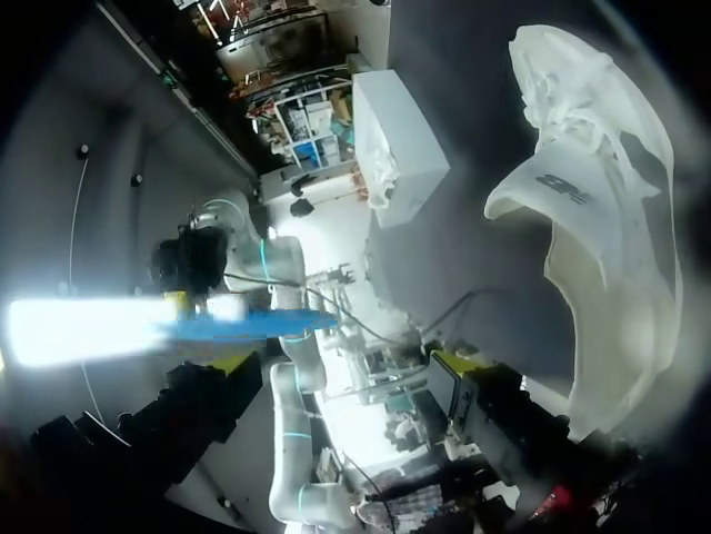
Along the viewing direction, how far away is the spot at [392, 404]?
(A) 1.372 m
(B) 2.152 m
B
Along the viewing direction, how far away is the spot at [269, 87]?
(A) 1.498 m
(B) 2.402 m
B
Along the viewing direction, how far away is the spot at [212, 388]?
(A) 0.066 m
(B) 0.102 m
A
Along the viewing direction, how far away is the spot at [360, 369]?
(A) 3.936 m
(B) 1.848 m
B
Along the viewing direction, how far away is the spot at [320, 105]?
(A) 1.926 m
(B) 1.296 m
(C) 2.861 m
C
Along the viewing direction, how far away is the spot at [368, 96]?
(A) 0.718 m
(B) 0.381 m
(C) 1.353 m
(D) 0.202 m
B
